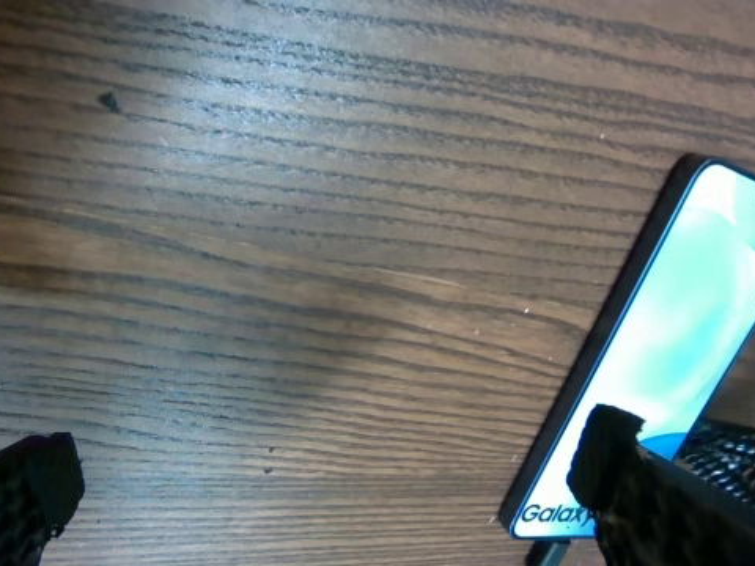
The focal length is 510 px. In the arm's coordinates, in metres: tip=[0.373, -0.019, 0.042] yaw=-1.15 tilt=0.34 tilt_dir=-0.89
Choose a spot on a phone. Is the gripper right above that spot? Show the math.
Phone: at (722, 238)
Spot straight below the gripper: (245, 343)
Gap right in the picture ≈ 0.167 m
Gap up in the picture ≈ 0.019 m
Picture right, in the arm's axes = (cos(yaw), sin(yaw)) = (cos(-1.15), sin(-1.15)) = (0.408, -0.913)
Picture up, in the arm's axes = (-sin(yaw), cos(yaw)) = (0.913, 0.408)
Move = gap right * picture right + gap up * picture up = 0.167 * (0.408, -0.913) + 0.019 * (0.913, 0.408) = (0.085, -0.145) m
Goal = tip + move = (0.373, -0.019) + (0.085, -0.145) = (0.458, -0.164) m
Distance to move = sqrt(0.085^2 + (-0.145)^2) = 0.168 m
Lined up (within 0.02 m)? 0.168 >= 0.02, so no
